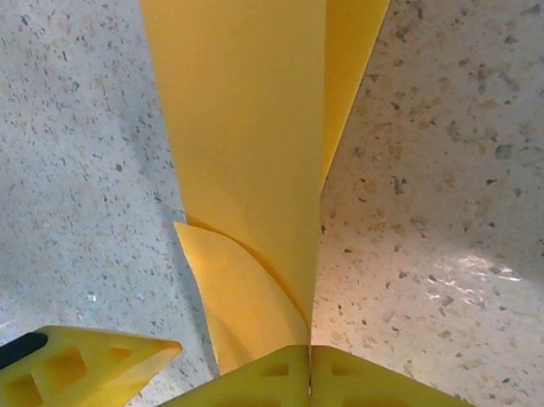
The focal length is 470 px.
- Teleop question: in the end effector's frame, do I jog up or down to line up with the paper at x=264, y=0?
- Up.
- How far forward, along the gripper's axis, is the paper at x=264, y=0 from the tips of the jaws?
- Approx. 5.2 cm.
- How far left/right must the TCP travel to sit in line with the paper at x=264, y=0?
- 1.1 cm left.
